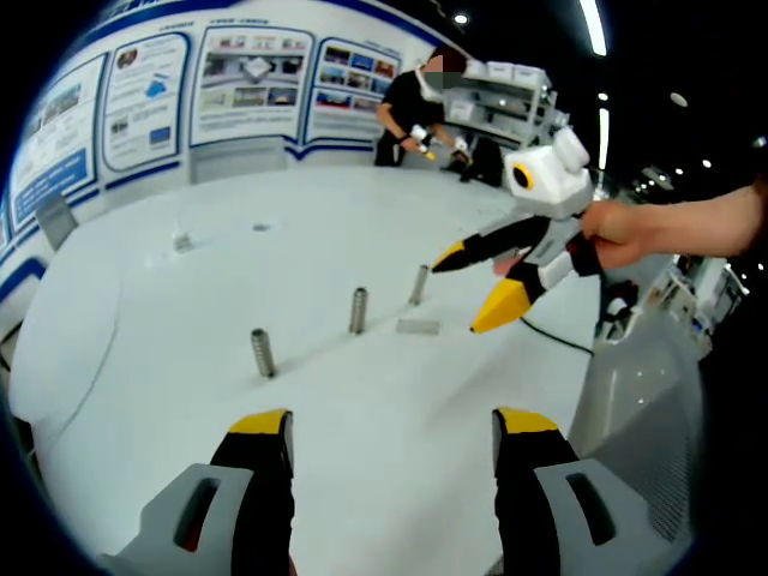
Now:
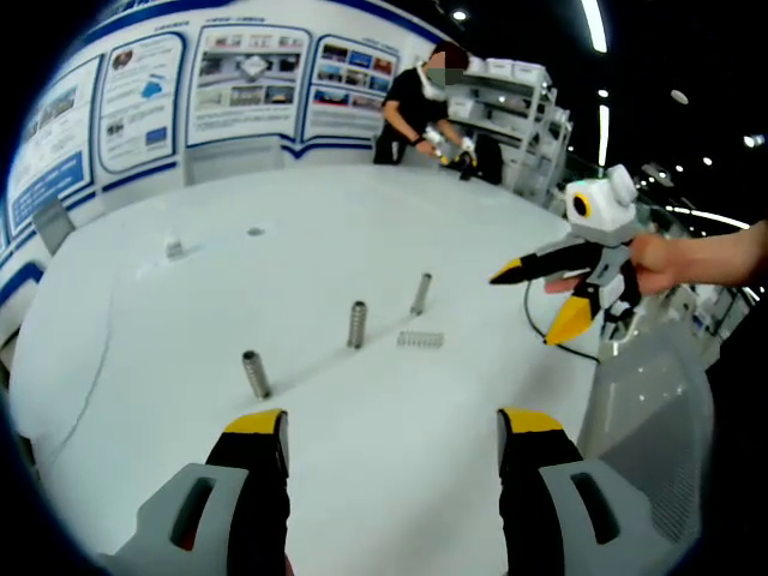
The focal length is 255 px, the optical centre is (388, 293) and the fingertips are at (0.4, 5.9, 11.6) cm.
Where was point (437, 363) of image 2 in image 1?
[434, 350]
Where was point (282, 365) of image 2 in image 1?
[287, 346]
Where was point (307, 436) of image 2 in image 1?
[313, 421]
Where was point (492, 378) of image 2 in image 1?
[488, 367]
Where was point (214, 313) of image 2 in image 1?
[221, 300]
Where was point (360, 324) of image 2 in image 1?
[361, 310]
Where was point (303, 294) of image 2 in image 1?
[306, 283]
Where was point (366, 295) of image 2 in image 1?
[367, 283]
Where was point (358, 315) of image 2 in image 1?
[359, 301]
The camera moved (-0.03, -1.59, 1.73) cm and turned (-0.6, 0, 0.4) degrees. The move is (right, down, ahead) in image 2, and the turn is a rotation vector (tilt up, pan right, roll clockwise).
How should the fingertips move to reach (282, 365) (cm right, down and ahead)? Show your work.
In image 1: (287, 346)
Lens distortion: too large to triangulate
Depth ≈ 23.2 cm
Right of the camera ≈ -10.6 cm
Down from the camera ≈ 7.1 cm
Offset = (right, down, depth) − fingertips = (-10.6, 7.1, 23.2) − (0.4, 5.9, 11.6) = (-11.0, 1.2, 11.6) cm
Is that point where the fingertips would close? no
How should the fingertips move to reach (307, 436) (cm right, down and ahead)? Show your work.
In image 1: (313, 421)
Lens distortion: too large to triangulate
Depth ≈ 18.2 cm
Right of the camera ≈ -6.8 cm
Down from the camera ≈ 11.9 cm
Offset = (right, down, depth) − fingertips = (-6.8, 11.9, 18.2) − (0.4, 5.9, 11.6) = (-7.2, 6.0, 6.6) cm
Is that point where the fingertips would close? no
